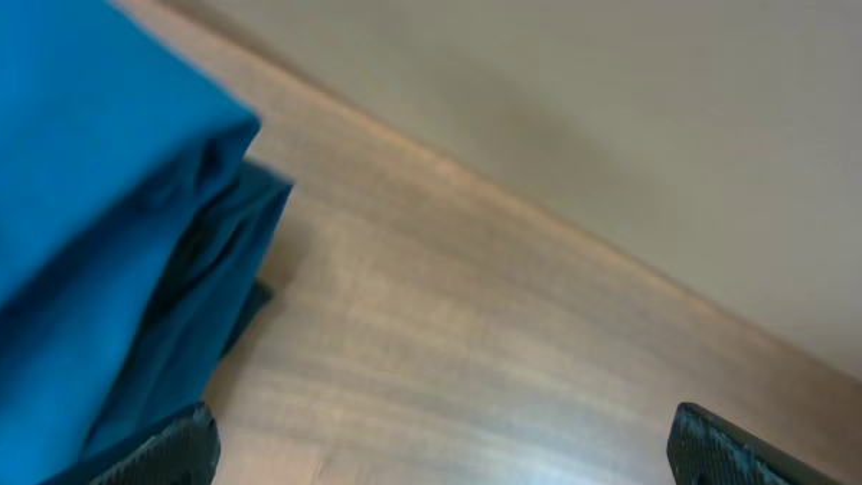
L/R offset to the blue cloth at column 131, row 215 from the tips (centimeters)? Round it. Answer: 14 cm to the left.
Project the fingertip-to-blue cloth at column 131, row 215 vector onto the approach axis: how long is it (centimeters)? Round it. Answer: Approx. 12 cm.
